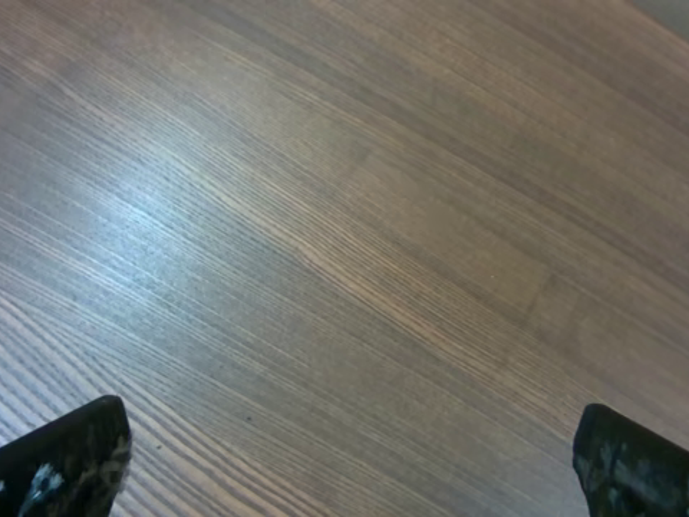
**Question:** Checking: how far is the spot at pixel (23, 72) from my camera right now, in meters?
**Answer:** Depth: 0.327 m.

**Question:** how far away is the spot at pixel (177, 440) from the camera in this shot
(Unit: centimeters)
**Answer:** It's 28.3 cm away.

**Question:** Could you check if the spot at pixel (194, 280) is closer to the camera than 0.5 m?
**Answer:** yes

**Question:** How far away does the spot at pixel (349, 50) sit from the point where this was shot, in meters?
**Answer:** 0.372 m from the camera.

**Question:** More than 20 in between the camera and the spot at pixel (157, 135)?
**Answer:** no

